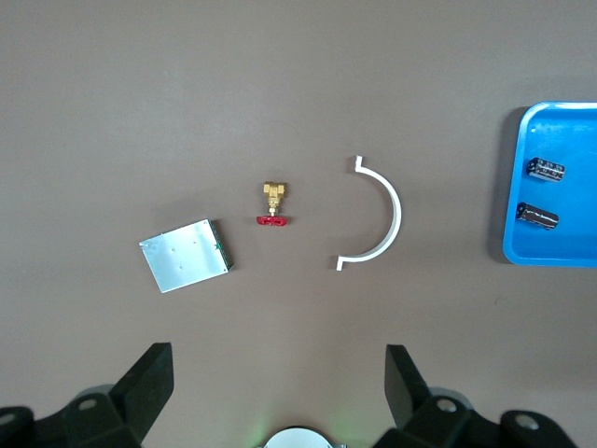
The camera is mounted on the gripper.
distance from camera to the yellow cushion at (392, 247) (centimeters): yellow cushion not visible
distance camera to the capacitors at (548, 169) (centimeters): 57.2
